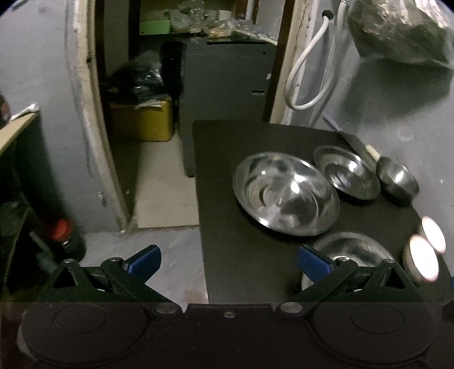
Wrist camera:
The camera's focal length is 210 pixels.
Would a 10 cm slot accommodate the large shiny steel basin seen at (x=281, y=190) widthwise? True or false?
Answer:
False
